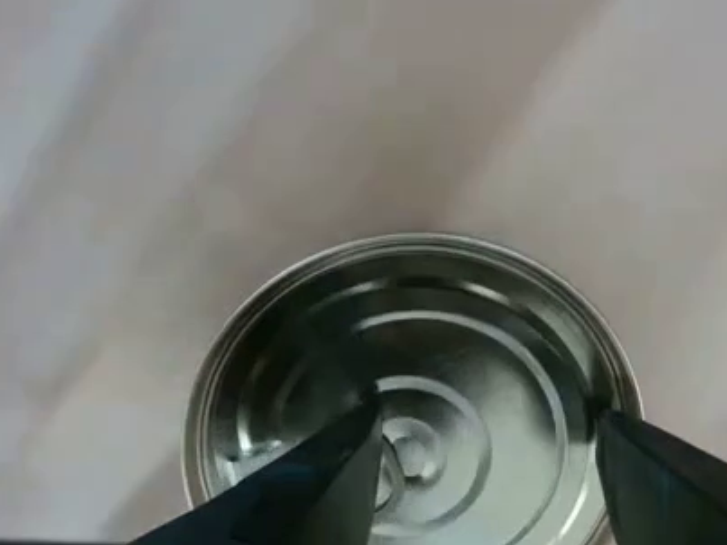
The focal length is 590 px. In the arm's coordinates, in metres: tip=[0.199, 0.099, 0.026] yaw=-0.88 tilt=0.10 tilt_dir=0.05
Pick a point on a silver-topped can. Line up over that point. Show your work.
Silver-topped can: at (412, 430)
Where the gripper would land: (477, 411)
Offset right in the image ≈ -0.013 m
Offset up in the image ≈ -0.003 m
Image right, in the arm's axes = (cos(yaw), sin(yaw)) = (cos(-0.88), sin(-0.88)) = (0.637, -0.771)
Image up, in the arm's axes = (-sin(yaw), cos(yaw)) = (0.771, 0.637)
Move = offset right * image right + offset up * image up = -0.013 * (0.637, -0.771) + (-0.003) * (0.771, 0.637) = (-0.011, 0.008) m
Goal = tip + move = (0.199, 0.099) + (-0.011, 0.008) = (0.188, 0.107) m
Distance to move = sqrt((-0.011)^2 + 0.008^2) = 0.014 m
Lined up already (within 0.02 m)? 0.014 < 0.02, so yes
